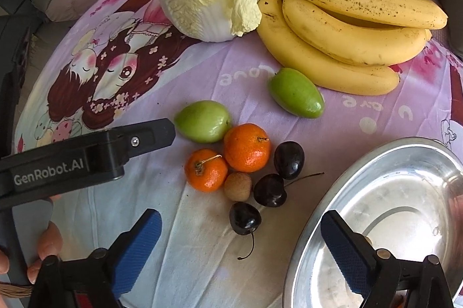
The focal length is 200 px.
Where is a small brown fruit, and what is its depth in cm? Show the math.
Location: (238, 186)
Opposite edges: (233, 201), (241, 173)
Size in pixels = sqrt((241 - 233)^2 + (201 - 173)^2) = 29 px
Real size ≈ 2.5 cm
Distance = focal length * real size / size in pixels = 200 * 2.5 / 29 = 17.2 cm
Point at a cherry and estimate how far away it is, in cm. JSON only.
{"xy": [245, 219], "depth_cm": 15.5}
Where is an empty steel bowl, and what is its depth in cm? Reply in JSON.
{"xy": [385, 237], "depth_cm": 14.6}
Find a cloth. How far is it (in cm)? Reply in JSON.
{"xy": [203, 266], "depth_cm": 16.6}
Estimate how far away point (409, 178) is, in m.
0.151
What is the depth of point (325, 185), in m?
0.167
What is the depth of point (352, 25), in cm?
13.5
